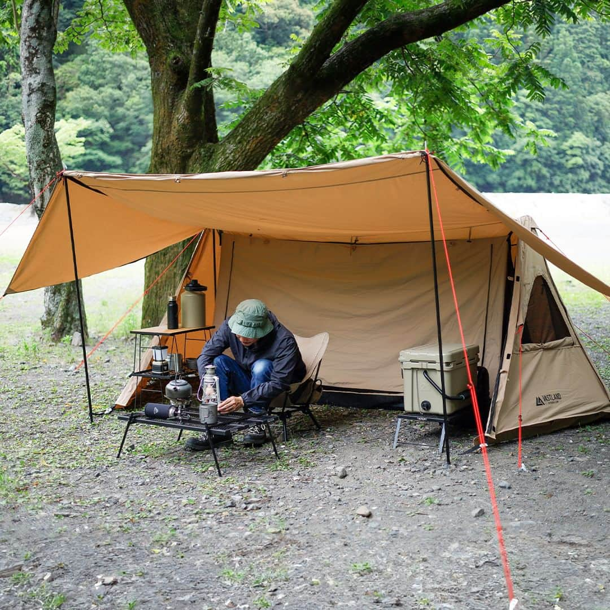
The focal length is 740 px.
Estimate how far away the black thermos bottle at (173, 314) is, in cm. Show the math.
Endpoints: (172, 294), (172, 329)
Real size ≈ 26.0 cm
Size in pixels = 329 - 294 = 35 px
Distance = focal length · real size / size in pixels = 740 · 26.0 / 35 = 549.7 cm
